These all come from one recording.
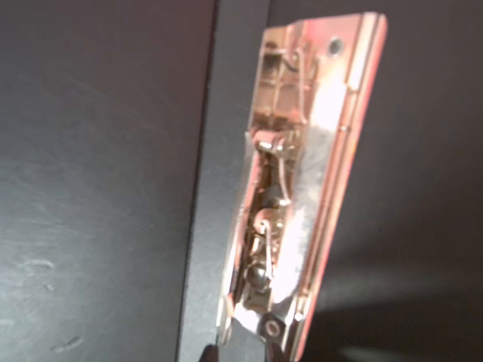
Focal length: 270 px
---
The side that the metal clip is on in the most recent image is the right.
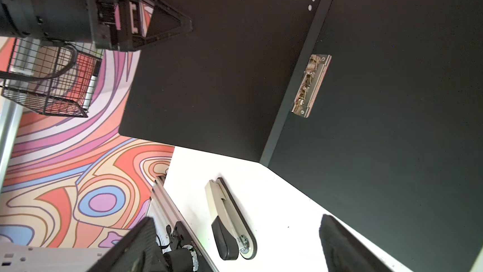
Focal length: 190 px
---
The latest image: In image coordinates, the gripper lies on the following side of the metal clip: left.
